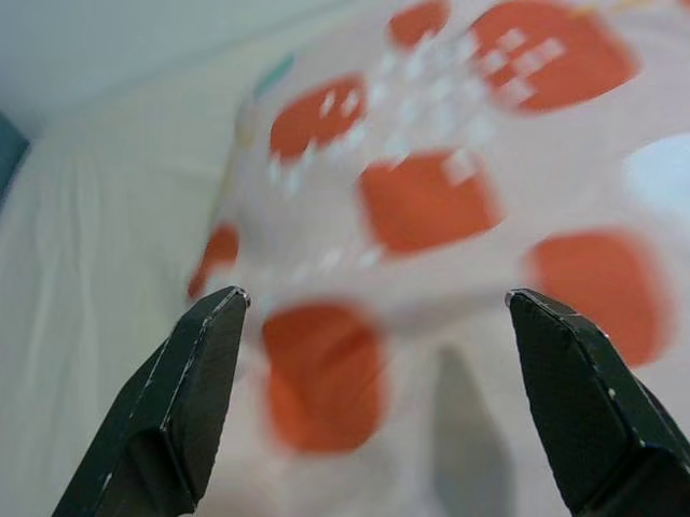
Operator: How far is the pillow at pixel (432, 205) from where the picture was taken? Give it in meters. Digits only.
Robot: 0.177
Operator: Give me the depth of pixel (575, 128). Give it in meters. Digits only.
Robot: 0.175
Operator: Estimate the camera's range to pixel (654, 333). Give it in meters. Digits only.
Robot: 0.128
